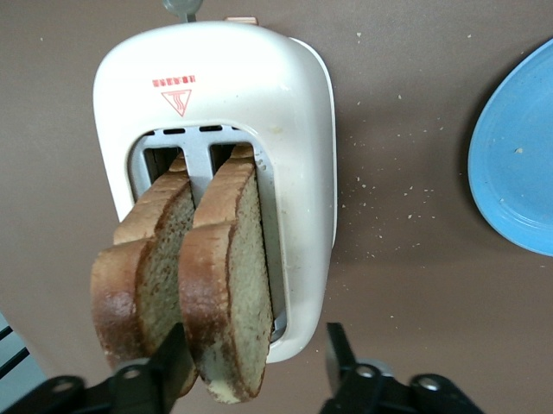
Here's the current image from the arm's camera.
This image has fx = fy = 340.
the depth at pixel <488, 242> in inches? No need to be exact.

13

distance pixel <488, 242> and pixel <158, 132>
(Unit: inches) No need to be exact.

13

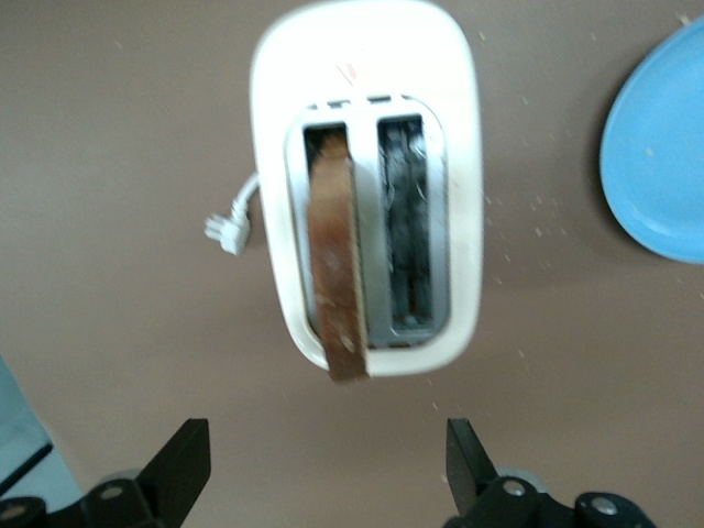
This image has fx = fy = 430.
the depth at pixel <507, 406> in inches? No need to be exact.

18

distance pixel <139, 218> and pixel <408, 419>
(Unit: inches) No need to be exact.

14

